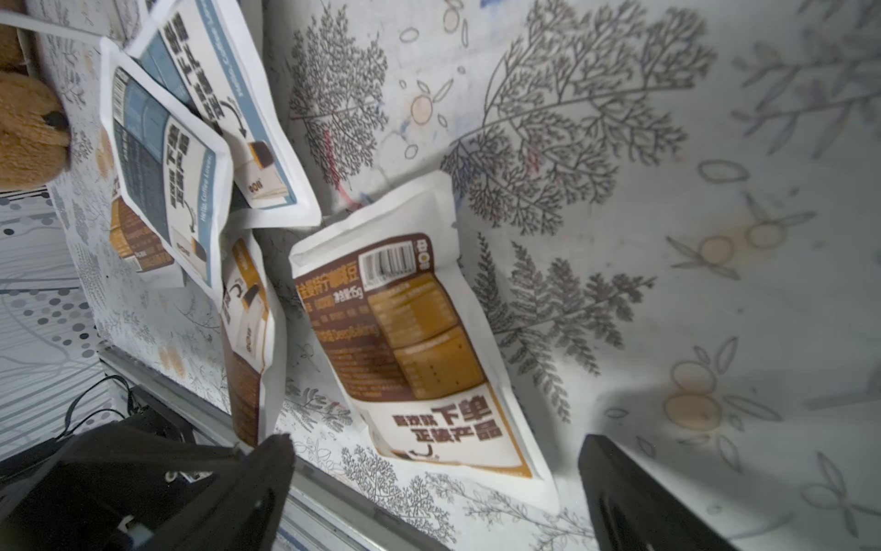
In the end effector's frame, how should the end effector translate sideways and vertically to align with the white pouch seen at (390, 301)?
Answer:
It's 1.6 centimetres to the left and 3.5 centimetres up in the gripper's frame.
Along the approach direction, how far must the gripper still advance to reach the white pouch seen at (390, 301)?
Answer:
2.5 centimetres from the fingertips.
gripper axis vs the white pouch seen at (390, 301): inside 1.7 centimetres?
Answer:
no
